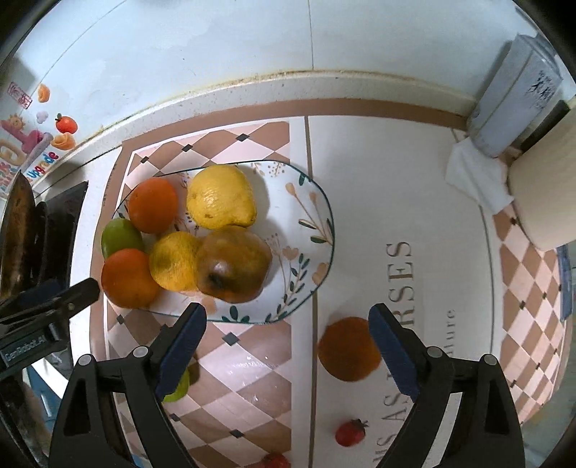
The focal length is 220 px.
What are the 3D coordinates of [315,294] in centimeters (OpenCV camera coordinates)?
(2.7, 4.7, 20.5)

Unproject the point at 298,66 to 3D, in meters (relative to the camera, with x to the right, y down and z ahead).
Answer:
(0.015, -0.228, 0.216)

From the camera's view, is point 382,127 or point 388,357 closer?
point 388,357

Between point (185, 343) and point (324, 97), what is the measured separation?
1.039 feet

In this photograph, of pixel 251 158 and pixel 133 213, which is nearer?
pixel 133 213

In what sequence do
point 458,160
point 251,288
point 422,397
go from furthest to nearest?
point 458,160, point 251,288, point 422,397

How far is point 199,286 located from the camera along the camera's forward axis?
0.156 metres

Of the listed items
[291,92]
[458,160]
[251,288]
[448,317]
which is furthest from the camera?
[291,92]

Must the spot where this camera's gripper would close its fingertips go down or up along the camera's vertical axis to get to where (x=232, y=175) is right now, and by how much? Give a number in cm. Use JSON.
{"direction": "up", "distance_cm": 9.2}

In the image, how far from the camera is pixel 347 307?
0.650ft

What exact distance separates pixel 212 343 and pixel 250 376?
0.051 meters

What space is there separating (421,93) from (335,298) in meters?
0.306

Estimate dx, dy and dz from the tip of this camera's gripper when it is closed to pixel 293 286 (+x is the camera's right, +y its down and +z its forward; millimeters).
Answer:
(5, 0, 64)

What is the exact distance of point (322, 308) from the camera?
0.201 m

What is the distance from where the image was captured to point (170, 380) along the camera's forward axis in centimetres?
6.5

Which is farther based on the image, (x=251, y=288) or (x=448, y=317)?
(x=448, y=317)

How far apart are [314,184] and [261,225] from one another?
0.065 m

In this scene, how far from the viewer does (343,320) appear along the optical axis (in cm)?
16.6

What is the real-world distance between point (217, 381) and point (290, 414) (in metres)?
0.083

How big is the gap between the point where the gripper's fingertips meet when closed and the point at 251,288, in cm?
4.0

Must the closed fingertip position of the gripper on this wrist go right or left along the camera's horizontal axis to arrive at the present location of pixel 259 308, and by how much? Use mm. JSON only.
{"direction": "left", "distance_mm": 25}

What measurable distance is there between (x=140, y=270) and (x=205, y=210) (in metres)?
0.085

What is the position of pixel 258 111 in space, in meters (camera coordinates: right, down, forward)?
(-0.039, -0.183, 0.266)

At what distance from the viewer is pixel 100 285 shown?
237 mm

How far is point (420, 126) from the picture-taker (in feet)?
0.773

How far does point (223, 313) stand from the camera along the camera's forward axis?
0.187 m

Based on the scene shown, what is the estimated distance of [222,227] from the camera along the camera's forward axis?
17.3cm
